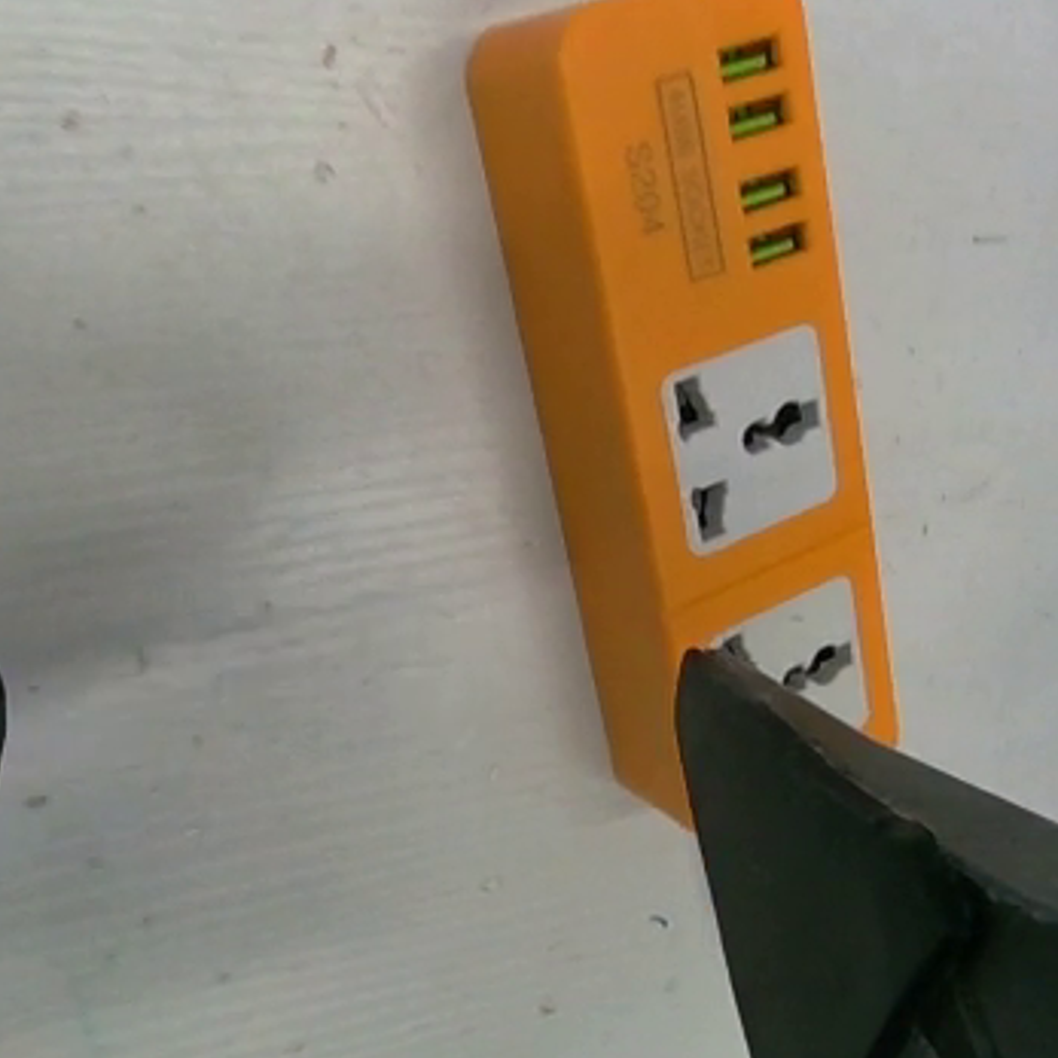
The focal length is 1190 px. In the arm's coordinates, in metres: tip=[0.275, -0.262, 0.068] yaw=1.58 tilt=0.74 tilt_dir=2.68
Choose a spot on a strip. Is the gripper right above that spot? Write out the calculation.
Strip: pixel (687, 346)
Going straight down, the gripper lands at: (214, 553)
Error right in the picture ≈ 0.072 m
Error up in the picture ≈ 0.036 m
Picture right, in the arm's axes = (cos(yaw), sin(yaw)) = (cos(1.58), sin(1.58)) = (-0.009, 1.000)
Picture up, in the arm's axes = (-sin(yaw), cos(yaw)) = (-1.000, -0.009)
Move = error right × picture right + error up × picture up = 0.072 × (-0.009, 1.000) + 0.036 × (-1.000, -0.009) = (-0.037, 0.072) m
Goal = tip + move = (0.275, -0.262) + (-0.037, 0.072) = (0.238, -0.190) m
Distance to move = √((-0.037)² + 0.072²) = 0.081 m
Lined up (within 0.02 m)? 0.081 ≥ 0.02, so no
